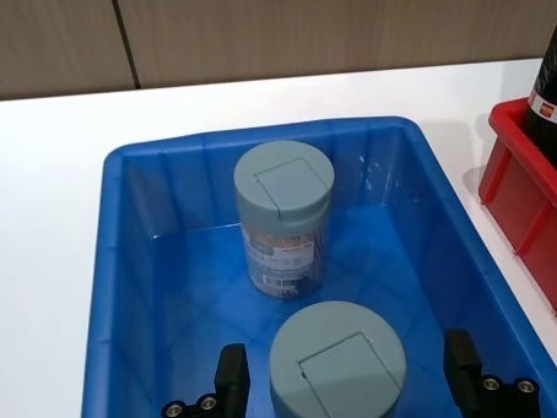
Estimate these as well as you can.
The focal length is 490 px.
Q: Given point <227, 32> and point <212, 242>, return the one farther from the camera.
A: point <227, 32>
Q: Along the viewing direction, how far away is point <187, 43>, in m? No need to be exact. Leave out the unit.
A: 0.38
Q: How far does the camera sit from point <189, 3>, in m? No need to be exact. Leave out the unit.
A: 0.36
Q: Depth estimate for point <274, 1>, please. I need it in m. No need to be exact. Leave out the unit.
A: 0.37
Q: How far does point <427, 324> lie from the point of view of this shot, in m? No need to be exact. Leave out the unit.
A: 0.26
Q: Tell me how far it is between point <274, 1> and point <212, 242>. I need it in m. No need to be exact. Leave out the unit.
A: 0.20
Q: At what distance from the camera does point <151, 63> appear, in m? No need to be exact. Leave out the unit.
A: 0.39
